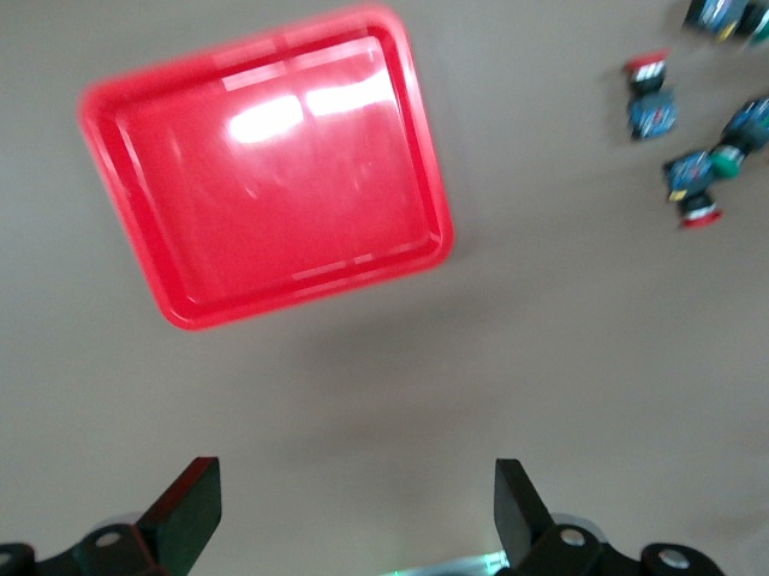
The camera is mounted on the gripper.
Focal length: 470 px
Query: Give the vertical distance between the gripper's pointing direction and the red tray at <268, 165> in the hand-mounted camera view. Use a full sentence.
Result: Looking through the wrist camera, the vertical separation between the gripper's forward line and the red tray at <268, 165> is 0.169 m up.
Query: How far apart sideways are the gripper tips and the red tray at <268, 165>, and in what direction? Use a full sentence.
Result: Relative to the jaws, the side-to-side position of the red tray at <268, 165> is 0.118 m left.
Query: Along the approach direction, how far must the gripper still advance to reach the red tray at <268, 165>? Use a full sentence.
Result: In the pointing direction, the distance still to close between the jaws and the red tray at <268, 165> is 0.348 m.
